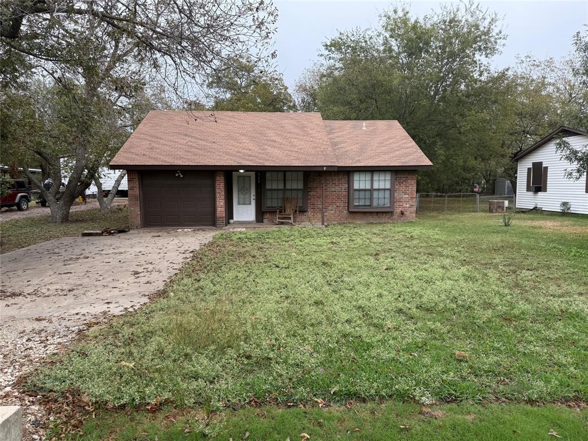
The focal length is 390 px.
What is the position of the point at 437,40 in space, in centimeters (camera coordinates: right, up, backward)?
(731, 918, -1989)

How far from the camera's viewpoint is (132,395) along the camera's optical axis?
3047mm

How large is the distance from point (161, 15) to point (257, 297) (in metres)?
4.61

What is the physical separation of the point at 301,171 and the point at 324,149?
1.27 m

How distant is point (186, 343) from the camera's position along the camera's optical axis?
3.91 metres

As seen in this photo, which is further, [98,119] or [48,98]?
[48,98]

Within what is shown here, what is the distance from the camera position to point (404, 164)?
14547 mm

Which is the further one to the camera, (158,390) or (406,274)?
(406,274)

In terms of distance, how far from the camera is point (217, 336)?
158 inches

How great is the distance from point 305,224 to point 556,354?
10853 millimetres

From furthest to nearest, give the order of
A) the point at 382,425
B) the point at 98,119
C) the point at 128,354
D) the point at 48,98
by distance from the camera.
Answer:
the point at 48,98 → the point at 98,119 → the point at 128,354 → the point at 382,425

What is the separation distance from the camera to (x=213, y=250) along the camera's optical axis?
30.7 feet

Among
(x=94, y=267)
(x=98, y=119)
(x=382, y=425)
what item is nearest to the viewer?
(x=382, y=425)

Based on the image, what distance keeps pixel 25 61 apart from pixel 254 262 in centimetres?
584

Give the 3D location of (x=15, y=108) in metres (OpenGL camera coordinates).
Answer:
(-6.02, 2.43, -8.45)

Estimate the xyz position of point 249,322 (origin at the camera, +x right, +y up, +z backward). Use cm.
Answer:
(-51, -117, -446)

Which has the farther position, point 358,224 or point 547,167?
point 547,167

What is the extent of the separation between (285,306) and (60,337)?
8.38ft

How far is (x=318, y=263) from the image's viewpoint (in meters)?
7.71

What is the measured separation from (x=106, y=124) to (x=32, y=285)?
5.72 metres

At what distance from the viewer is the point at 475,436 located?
265 cm

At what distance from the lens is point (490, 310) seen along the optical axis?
16.2 feet

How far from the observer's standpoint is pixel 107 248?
388 inches
